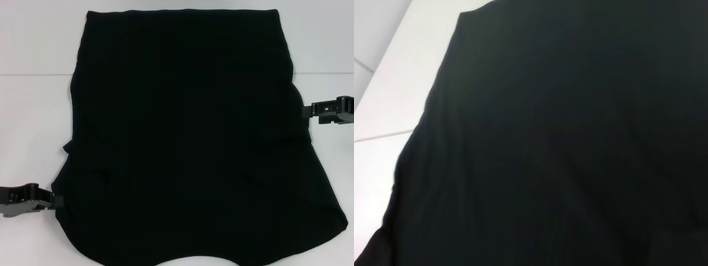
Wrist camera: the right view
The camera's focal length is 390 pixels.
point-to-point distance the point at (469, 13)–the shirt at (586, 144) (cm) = 48.3
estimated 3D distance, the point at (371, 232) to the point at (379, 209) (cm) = 3.7
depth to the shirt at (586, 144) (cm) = 40.3
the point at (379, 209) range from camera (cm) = 60.1
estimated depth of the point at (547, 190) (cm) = 40.4
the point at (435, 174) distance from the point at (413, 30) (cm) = 50.6
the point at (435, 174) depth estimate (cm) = 55.2
